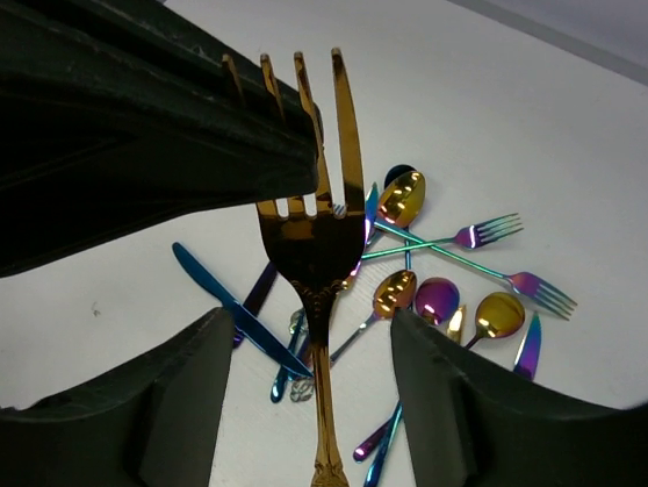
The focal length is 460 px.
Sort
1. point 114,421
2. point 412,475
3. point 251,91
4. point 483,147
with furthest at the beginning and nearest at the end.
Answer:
point 483,147, point 412,475, point 251,91, point 114,421

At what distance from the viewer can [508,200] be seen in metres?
0.466

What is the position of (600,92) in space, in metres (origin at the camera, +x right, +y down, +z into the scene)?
(0.294, -0.160, 0.494)

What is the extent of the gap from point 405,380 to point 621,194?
16.91 inches

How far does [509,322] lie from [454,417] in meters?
0.360

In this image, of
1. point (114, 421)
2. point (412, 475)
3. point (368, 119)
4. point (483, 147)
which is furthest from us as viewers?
point (368, 119)

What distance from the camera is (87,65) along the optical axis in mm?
68

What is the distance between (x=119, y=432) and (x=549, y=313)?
427mm

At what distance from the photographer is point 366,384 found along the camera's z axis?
0.420m

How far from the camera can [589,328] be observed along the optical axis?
408 millimetres

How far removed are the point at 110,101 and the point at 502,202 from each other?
0.451 m

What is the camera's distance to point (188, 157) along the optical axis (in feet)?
0.261

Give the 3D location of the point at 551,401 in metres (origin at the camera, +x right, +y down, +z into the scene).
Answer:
(0.036, 0.025, 0.072)

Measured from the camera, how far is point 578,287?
0.423m

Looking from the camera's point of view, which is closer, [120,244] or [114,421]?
[114,421]

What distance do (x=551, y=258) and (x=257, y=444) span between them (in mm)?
325

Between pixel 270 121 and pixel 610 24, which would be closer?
pixel 270 121

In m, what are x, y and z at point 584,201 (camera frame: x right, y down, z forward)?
(0.255, -0.041, 0.453)

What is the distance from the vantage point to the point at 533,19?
549mm

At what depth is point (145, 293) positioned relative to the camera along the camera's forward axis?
0.491 metres

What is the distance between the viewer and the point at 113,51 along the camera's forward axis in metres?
0.073

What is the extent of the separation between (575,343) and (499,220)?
0.132 metres

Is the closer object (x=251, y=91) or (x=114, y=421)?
(x=114, y=421)
